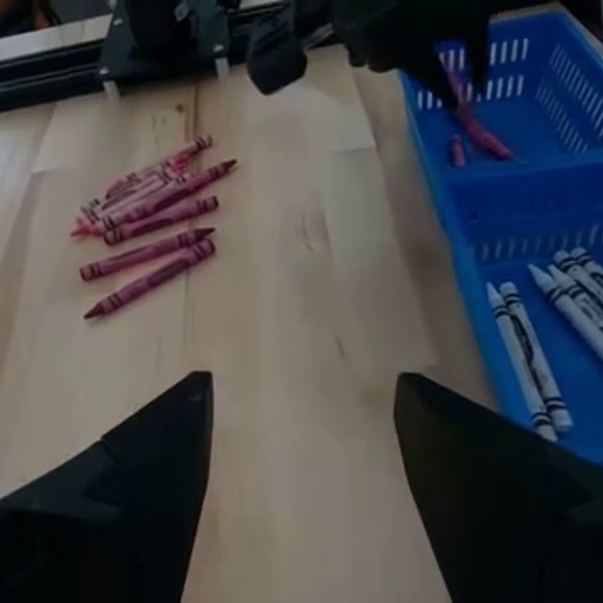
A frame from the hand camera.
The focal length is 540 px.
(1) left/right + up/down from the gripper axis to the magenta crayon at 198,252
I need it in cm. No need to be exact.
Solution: Shift 5 cm left and 3 cm down.
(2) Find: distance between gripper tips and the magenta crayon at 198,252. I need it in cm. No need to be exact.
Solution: The magenta crayon at 198,252 is 25 cm away.
